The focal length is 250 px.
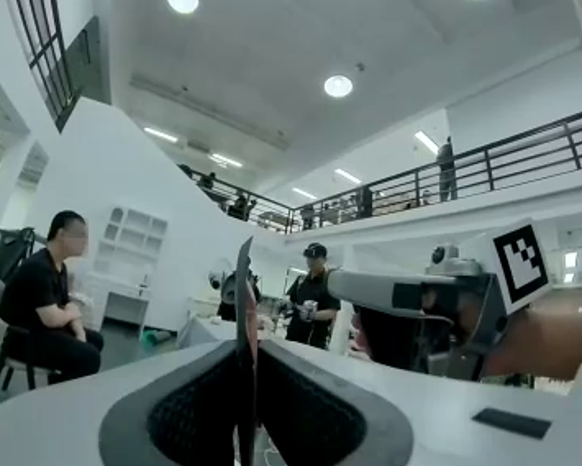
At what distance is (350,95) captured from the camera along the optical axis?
6179 millimetres

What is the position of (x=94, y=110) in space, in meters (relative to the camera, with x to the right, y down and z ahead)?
(-3.935, -2.527, 3.769)

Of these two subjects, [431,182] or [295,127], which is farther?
[295,127]

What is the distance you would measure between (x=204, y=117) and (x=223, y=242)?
15.956 feet

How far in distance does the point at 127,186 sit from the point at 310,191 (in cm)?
665.9

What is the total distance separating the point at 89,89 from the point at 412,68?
904.2 cm

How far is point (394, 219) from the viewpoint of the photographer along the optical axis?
16.293ft

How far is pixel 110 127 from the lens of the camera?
3.94 m

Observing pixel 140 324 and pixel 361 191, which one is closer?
pixel 140 324

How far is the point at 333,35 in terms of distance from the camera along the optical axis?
462.3cm

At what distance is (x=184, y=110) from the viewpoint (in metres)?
7.26

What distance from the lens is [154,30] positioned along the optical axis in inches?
174.54

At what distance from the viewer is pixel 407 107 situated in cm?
580.6

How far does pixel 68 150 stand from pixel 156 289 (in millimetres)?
3235

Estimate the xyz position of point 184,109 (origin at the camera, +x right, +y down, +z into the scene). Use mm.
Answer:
(-3450, -4167, 7218)

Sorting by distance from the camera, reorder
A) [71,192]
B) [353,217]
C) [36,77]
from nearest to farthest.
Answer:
[36,77], [71,192], [353,217]

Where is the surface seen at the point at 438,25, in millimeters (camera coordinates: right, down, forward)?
(3211, -4152, 3932)

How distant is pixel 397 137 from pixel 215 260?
641.5 cm

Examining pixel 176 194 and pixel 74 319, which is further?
pixel 176 194

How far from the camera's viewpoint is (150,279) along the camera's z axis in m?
4.06

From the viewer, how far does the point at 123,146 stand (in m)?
4.07

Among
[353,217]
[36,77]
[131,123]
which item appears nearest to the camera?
[36,77]

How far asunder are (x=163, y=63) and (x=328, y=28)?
4.49 metres
